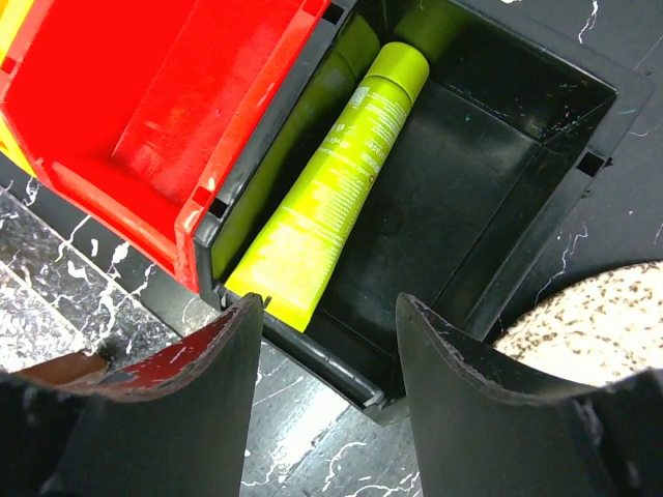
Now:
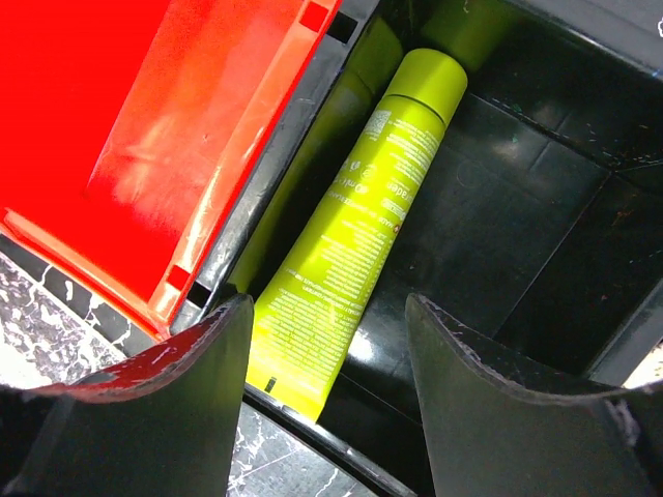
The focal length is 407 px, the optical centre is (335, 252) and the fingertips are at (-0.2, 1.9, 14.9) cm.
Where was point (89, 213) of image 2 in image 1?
[116, 175]
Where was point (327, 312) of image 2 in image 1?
[315, 241]
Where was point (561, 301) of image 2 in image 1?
[503, 247]
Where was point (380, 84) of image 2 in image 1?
[361, 69]
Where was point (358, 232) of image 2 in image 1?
[342, 178]
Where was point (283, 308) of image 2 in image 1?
[280, 238]
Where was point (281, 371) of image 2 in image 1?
[276, 290]
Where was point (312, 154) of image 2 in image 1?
[306, 119]
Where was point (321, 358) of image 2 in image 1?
[309, 280]
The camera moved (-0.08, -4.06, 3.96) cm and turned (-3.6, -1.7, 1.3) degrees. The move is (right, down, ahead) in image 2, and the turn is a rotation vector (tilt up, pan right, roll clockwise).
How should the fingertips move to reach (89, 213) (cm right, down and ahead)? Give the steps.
Match in image 1: (116, 175)
Lens distortion: small
Corrected for the turn = (116, 175) rotated by (3.6, 1.7, -1.3) degrees = (127, 154)
Parallax in y = 154 - 213 = -59 px
Pixels from centre = 154 - 252 = -98 px
Depth = (focal length × move down - pixels from centre × move ahead) / parallax = (407 × (-4.06) - (-98) × 3.96) / (-59) = (-1652.42 - (-388.08)) / (-59) = -1264.34 / (-59) = 21.4 cm
Right of the camera ≈ -13.1 cm
Down from the camera ≈ -2.1 cm
From the fingertips = (right, down, depth) - fingertips = (-13.1, -2.1, 21.4) - (-0.2, 1.9, 14.9) = (-12.9, -4.0, 6.5) cm
Between the fingers? no
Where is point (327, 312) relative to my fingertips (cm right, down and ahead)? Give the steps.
Match in image 1: (315, 241)
Lens distortion: small
Corrected for the turn = (315, 241) rotated by (3.6, 1.7, -1.3) degrees = (327, 216)
Parallax in y = 216 - 312 = -96 px
Pixels from centre = 216 - 252 = -36 px
Depth = (focal length × move down - pixels from centre × move ahead) / parallax = (407 × (-4.06) - (-36) × 3.96) / (-96) = (-1652.42 - (-142.56)) / (-96) = -1509.86 / (-96) = 15.7 cm
Right of the camera = (x - centre x) × depth / focal length = (327 - 335) × 15.7 / 407 = -0.3 cm
Down from the camera = (y - centre y) × depth / focal length = (312 - 252) × 15.7 / 407 = 2.3 cm
From the fingertips = (right, down, depth) - fingertips = (-0.3, 2.3, 15.7) - (-0.2, 1.9, 14.9) = (-0.1, 0.4, 0.8) cm
Between the fingers? yes
